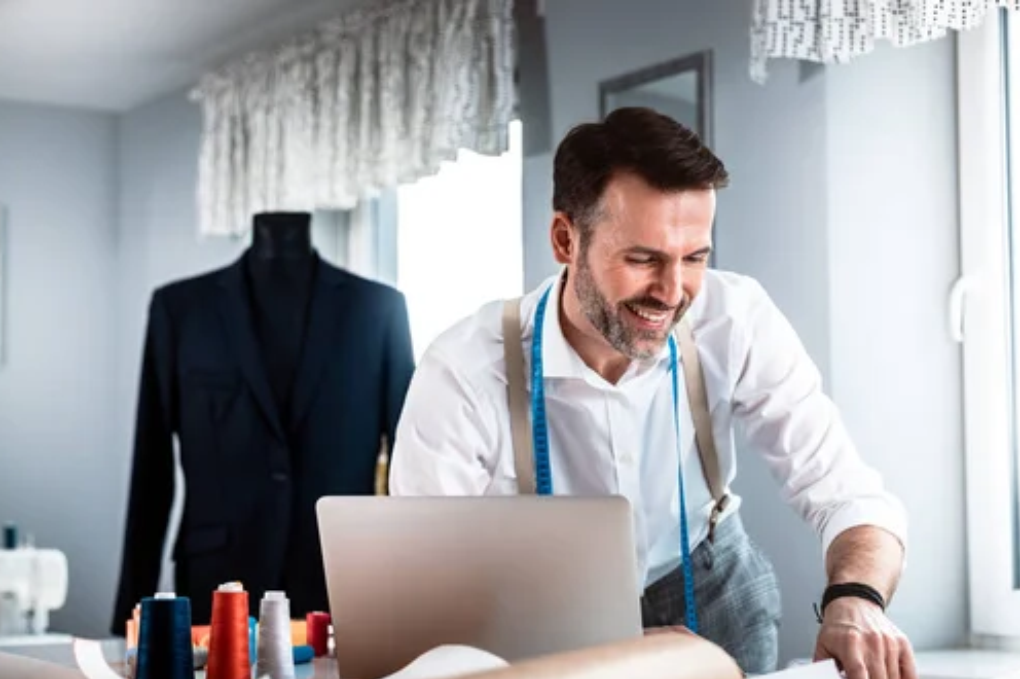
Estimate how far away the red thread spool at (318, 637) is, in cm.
186.3
